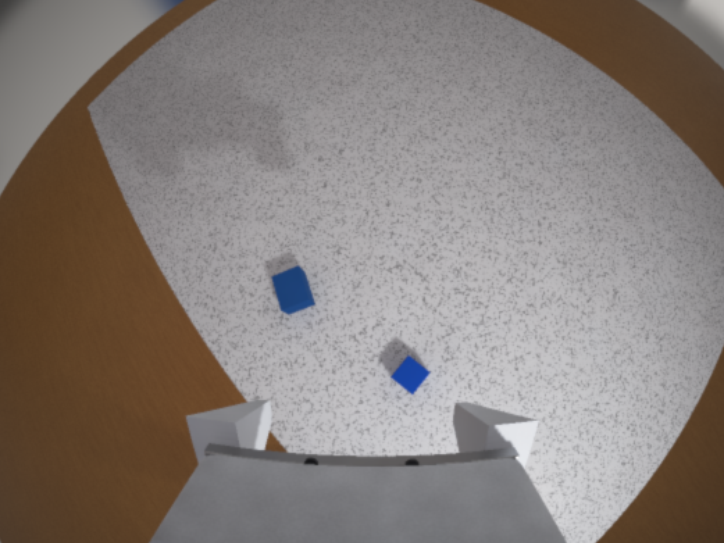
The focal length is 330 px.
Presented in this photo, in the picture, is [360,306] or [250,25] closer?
[360,306]

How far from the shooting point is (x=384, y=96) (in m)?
0.519

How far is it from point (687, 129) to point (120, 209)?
3786 mm

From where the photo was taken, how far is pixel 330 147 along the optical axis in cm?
49.8

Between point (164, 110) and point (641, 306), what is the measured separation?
0.982 metres

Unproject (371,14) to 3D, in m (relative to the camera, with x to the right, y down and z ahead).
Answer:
(0.025, -0.598, 0.614)

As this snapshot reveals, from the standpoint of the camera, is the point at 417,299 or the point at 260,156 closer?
the point at 417,299

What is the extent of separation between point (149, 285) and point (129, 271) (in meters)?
0.201

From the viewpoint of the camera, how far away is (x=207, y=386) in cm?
128.1

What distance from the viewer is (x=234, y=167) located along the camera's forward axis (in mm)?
516

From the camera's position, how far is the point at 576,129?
45.7 cm

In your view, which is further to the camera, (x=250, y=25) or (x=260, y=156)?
(x=250, y=25)

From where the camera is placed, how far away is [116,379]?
1352 millimetres

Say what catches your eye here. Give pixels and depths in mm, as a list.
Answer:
- block (410,374): 353 mm

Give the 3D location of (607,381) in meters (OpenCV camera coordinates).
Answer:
(0.328, 0.138, 0.341)

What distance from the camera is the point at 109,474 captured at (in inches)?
47.17

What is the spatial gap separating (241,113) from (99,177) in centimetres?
215.3

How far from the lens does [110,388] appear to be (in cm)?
134.3
